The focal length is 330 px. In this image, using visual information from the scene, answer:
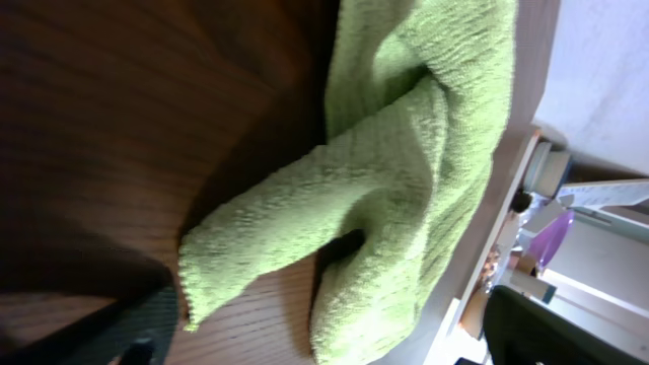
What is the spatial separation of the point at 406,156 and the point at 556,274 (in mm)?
3327

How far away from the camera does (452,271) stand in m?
0.606

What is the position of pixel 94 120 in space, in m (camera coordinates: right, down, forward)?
(-0.047, -0.013, 0.066)

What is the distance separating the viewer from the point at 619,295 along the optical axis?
250.5cm

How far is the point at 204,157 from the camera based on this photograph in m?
0.091

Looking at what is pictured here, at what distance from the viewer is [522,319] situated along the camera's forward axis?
0.077 metres

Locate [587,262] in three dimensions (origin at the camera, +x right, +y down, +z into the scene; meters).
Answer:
(2.098, 0.636, 2.622)

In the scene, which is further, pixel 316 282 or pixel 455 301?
pixel 455 301

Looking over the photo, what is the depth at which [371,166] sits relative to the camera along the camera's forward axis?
11.7 cm

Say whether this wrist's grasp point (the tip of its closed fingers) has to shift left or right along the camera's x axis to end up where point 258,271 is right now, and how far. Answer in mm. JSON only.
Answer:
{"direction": "left", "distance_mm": 24}

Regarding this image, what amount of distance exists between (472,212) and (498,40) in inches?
5.85

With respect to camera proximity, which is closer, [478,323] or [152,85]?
[152,85]

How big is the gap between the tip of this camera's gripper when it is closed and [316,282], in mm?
81

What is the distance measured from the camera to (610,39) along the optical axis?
0.573 metres

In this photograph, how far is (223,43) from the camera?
0.271 feet

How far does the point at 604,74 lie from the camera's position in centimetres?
67.3

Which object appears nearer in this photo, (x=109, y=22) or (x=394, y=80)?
(x=109, y=22)

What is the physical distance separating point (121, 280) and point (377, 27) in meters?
0.106

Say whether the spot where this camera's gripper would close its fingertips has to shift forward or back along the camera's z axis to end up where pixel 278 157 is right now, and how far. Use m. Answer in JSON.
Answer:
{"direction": "forward", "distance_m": 0.019}

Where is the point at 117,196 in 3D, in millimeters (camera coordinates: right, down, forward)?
(-48, 3, 76)

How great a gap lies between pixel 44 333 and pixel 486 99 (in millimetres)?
165

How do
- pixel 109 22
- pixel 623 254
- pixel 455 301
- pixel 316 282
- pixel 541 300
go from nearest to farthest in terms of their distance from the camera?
pixel 109 22, pixel 316 282, pixel 455 301, pixel 541 300, pixel 623 254

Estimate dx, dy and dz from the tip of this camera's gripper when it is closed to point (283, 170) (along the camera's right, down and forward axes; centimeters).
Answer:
(-1.4, -3.8, 1.7)

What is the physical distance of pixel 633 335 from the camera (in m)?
2.508

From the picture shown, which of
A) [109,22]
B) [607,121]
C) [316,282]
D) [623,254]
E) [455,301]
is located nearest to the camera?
[109,22]

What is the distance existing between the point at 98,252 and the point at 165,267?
0.065 ft

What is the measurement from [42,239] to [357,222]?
10.6 centimetres
